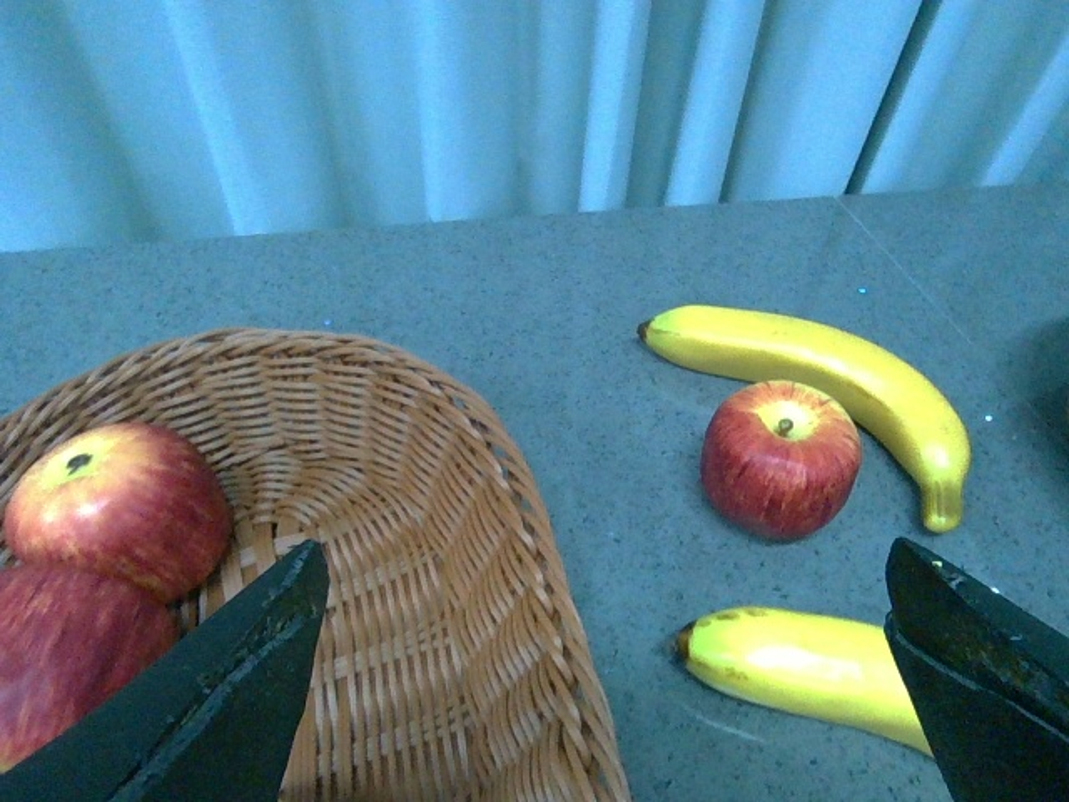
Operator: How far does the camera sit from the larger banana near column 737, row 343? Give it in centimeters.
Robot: About 37.5 cm
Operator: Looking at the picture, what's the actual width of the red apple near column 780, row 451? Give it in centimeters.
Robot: About 6.5 cm
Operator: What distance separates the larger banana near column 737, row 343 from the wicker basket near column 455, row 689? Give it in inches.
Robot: About 9.3 in
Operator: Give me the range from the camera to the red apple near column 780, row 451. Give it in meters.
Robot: About 0.279 m
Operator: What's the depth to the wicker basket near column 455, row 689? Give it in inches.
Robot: About 10.0 in
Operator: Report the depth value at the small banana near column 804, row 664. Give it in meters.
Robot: About 0.245 m
